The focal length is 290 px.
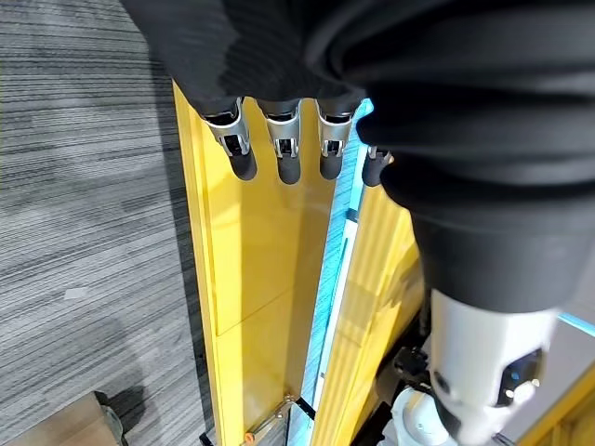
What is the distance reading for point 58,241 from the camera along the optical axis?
534 mm

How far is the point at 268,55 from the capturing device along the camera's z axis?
6.9 centimetres

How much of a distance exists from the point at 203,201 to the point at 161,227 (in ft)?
0.72

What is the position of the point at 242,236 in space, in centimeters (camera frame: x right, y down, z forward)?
(-13.5, -0.9, 62.5)

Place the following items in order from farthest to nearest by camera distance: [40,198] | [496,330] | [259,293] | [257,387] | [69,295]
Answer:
[257,387] → [259,293] → [69,295] → [40,198] → [496,330]

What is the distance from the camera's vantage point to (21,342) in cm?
56.0

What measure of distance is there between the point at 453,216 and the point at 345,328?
32.8cm

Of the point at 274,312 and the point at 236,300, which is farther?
the point at 274,312

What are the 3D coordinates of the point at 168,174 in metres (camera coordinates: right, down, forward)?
(-0.293, -0.143, 0.633)

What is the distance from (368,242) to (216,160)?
0.33m

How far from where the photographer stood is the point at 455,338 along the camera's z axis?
0.248ft

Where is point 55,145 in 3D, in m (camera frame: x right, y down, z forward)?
(-0.400, -0.153, 0.471)

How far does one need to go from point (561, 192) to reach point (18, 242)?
2.240 feet

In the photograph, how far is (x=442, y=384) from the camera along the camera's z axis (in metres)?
0.09

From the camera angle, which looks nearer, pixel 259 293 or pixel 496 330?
pixel 496 330

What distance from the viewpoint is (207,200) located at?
1.709 feet

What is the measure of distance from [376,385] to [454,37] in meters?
0.59

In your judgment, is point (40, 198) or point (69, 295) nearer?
point (40, 198)

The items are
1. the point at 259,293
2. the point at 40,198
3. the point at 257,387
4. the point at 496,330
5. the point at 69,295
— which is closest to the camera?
the point at 496,330

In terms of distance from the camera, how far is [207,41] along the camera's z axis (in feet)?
0.22

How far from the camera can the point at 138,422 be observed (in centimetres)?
87.8

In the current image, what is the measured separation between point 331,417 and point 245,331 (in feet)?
1.28

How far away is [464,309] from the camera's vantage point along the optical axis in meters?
0.07
